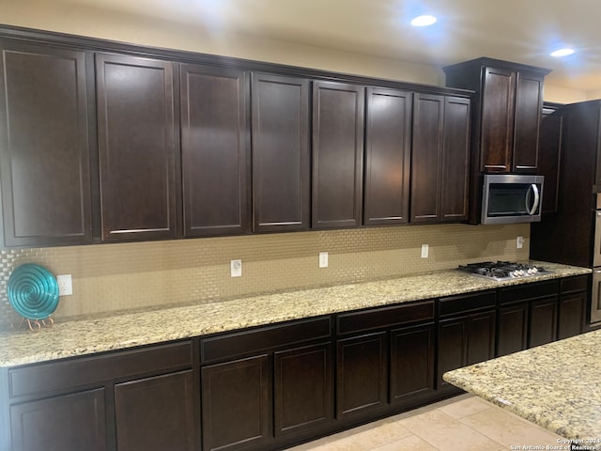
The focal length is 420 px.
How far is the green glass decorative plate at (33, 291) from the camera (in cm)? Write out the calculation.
Opposite edges: (33, 262), (33, 320)
True size: about 31.5 cm
Apparent size = 320 - 262 = 58 px
Depth = focal length * true size / apparent size = 420 * 31.5 / 58 = 228.1 cm
